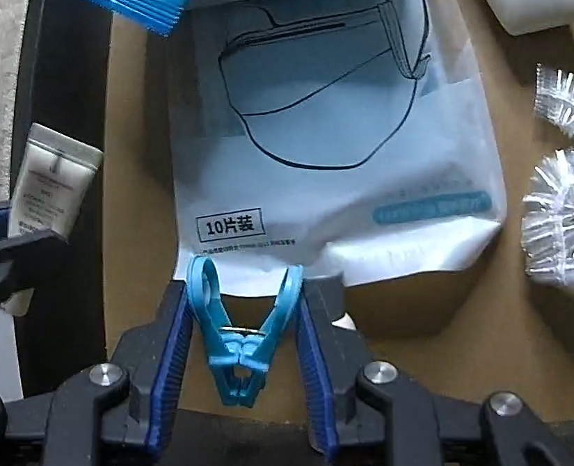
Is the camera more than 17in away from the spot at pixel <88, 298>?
no
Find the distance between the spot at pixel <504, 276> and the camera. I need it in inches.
5.9in
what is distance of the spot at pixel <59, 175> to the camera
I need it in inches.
4.5in
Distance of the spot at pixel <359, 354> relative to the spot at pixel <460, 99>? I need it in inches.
4.0in
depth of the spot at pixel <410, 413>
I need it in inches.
2.8in
